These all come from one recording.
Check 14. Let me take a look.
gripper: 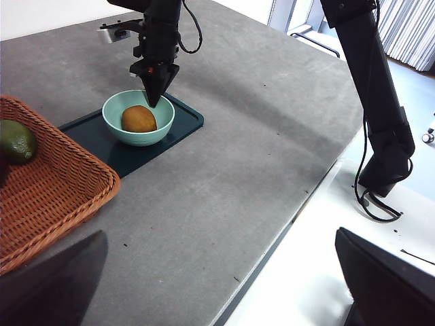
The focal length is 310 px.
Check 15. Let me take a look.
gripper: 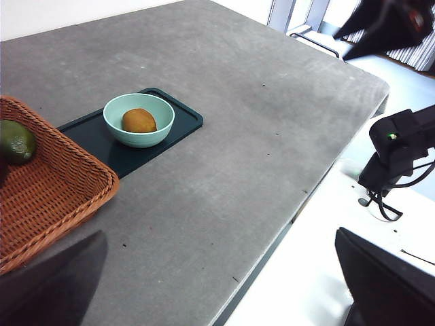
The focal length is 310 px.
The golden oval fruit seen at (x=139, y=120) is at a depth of 54.2 cm.
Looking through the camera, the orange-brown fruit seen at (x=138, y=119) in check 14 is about 54.1 cm away.
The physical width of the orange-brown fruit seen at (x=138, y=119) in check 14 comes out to 5.7 cm.
